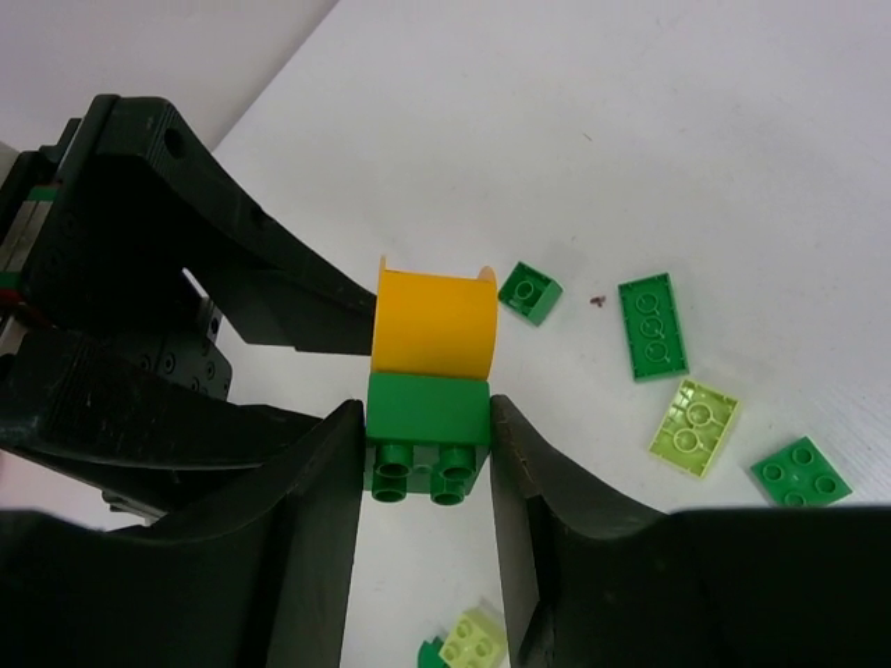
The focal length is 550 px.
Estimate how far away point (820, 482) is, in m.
0.264
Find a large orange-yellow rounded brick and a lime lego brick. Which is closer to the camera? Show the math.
Large orange-yellow rounded brick: pixel (435, 320), depth ≈ 14.5 cm
Lime lego brick: pixel (698, 420), depth ≈ 29.9 cm
Depths: 14.5 < 29.9
Closer: large orange-yellow rounded brick
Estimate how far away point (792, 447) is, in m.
0.274
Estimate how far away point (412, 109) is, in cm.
51.3
